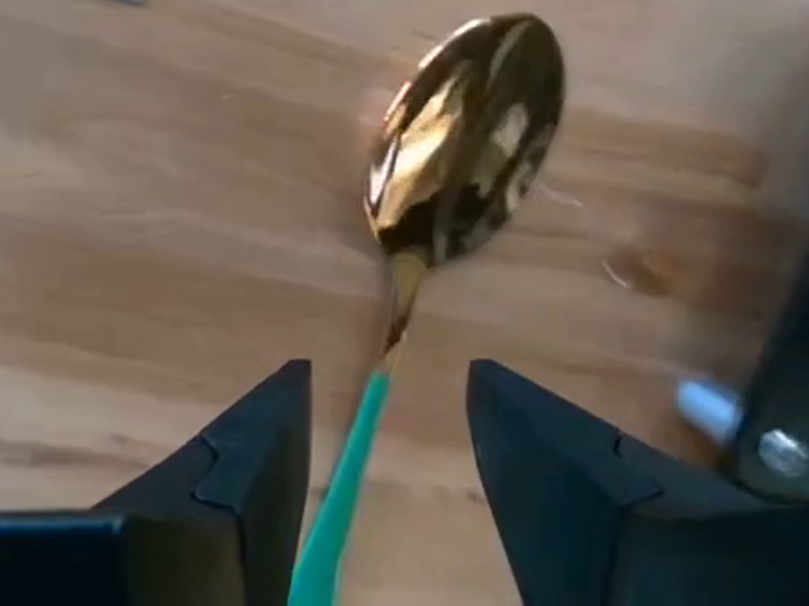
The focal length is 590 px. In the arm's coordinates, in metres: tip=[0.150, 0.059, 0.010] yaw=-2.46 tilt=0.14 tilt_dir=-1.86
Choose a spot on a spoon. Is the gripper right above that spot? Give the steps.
Spoon: pixel (473, 111)
Going straight down, the gripper lands at: (374, 336)
Error right in the image ≈ 0.017 m
Error up in the image ≈ 0.048 m
Image right, in the arm's axes = (cos(yaw), sin(yaw)) = (cos(-2.46), sin(-2.46)) = (-0.777, -0.630)
Image up, in the arm's axes = (-sin(yaw), cos(yaw)) = (0.630, -0.777)
Move = error right × image right + error up × image up = 0.017 × (-0.777, -0.630) + 0.048 × (0.630, -0.777) = (0.017, -0.048) m
New position = tip + move = (0.150, 0.059) + (0.017, -0.048) = (0.167, 0.011) m
Length of the move = √(0.017² + (-0.048)²) = 0.051 m
Lined up (within 0.02 m)? 0.051 ≥ 0.02, so no
